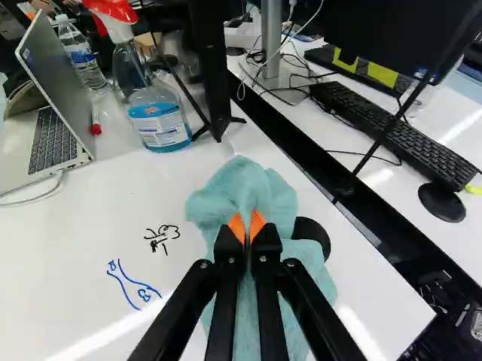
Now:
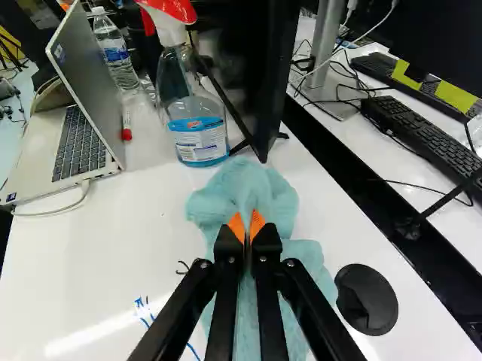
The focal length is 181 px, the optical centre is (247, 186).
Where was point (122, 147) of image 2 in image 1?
[92, 140]
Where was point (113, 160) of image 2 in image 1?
[84, 151]
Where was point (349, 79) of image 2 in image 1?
[301, 69]
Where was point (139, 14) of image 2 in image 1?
[92, 19]
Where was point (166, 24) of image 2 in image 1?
[113, 25]
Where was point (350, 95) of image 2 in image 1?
[301, 83]
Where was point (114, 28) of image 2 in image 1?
[78, 33]
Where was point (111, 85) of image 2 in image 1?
[80, 86]
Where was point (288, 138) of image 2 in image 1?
[245, 122]
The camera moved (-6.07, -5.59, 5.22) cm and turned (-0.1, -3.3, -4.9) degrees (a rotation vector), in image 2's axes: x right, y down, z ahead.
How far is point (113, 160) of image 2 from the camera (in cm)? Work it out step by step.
In image 1: (84, 151)
Lens distortion: small
With the camera's turn undone = (84, 151) rotated by (0.1, 3.3, 4.9) degrees = (105, 140)
Shift in y = 140 - 160 = -20 px
Pixels from centre = 140 - 186 = -46 px
Depth = (focal length * move down - pixels from centre * move ahead) / shift = (181 * (-5.59) - (-46) * 5.22) / (-20) = (-1011.79 - (-240.12)) / (-20) = -771.67 / (-20) = 38.6 cm
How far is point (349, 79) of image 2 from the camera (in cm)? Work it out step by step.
In image 1: (301, 69)
Lens distortion: small
With the camera's turn undone = (301, 69) rotated by (0.1, 3.3, 4.9) degrees = (323, 72)
Shift in x = 323 - 349 = -26 px
Pixels from centre = 323 - 247 = 76 px
Depth = (focal length * move right - pixels from centre * move ahead) / shift = (181 * (-6.07) - 76 * 5.22) / (-26) = (-1098.67 - 396.72) / (-26) = -1495.39 / (-26) = 57.5 cm
